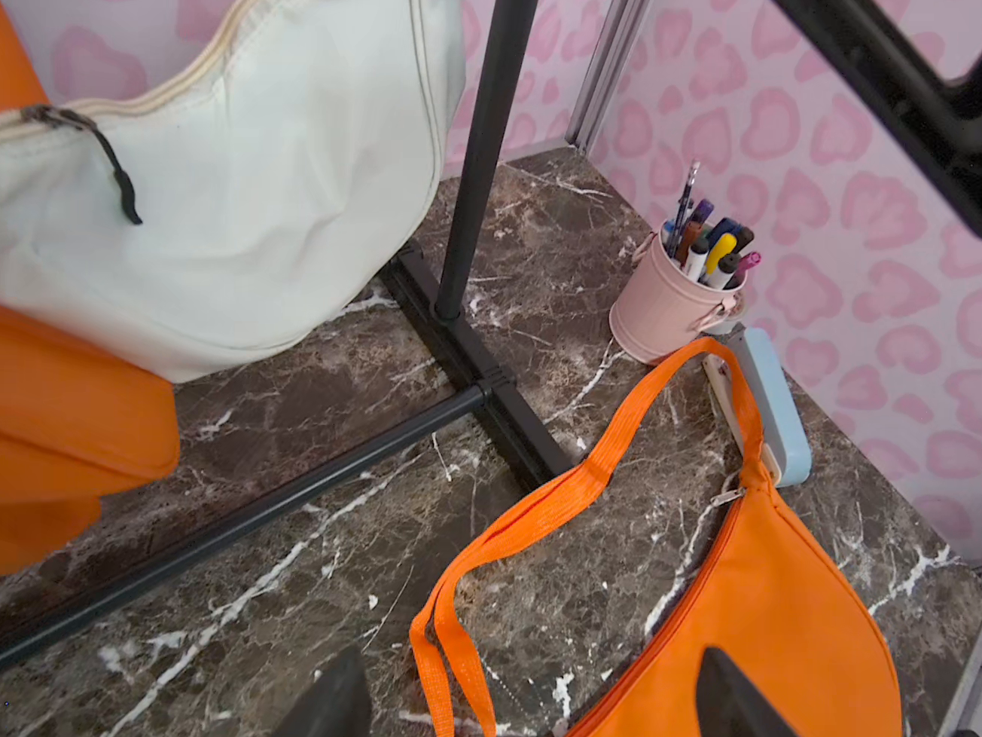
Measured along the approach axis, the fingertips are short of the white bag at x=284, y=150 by 21.4 cm.
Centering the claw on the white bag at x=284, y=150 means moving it 12.4 cm left and 7.2 cm up.
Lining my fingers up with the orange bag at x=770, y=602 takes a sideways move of 19.4 cm right.
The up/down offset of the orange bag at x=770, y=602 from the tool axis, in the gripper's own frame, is 24.5 cm down.
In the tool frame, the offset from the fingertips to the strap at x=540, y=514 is 0.6 cm right, 16.6 cm down and 23.9 cm forward.
